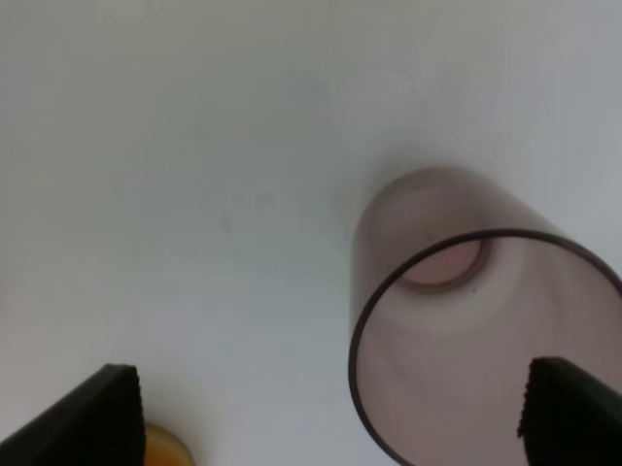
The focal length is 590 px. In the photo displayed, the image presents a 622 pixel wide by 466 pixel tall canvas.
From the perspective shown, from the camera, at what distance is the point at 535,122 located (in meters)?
0.24

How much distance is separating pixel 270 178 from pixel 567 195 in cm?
12.3

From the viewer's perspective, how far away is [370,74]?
0.774 ft

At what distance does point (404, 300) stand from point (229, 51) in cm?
12.7

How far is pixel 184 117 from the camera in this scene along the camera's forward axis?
0.25 metres

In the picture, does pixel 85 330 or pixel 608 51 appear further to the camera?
pixel 85 330

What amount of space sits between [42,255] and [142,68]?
0.10m

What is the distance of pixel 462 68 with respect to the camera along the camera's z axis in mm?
232

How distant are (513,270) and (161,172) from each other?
0.15 meters

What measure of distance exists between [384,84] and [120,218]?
0.13 m

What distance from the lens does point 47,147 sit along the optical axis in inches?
10.21

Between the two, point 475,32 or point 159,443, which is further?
point 159,443

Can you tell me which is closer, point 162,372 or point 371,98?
point 371,98

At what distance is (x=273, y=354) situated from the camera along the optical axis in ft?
0.93

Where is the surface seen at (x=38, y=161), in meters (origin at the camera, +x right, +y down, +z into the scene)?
(-0.119, -0.031, 0.262)

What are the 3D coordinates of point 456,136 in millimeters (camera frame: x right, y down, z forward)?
(60, -39, 241)

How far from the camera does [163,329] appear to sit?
28.5cm

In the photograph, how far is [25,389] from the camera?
0.30 metres

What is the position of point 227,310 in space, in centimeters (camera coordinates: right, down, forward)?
(-3.8, 3.7, 27.8)

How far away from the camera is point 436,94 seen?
236mm

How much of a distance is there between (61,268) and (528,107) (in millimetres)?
218
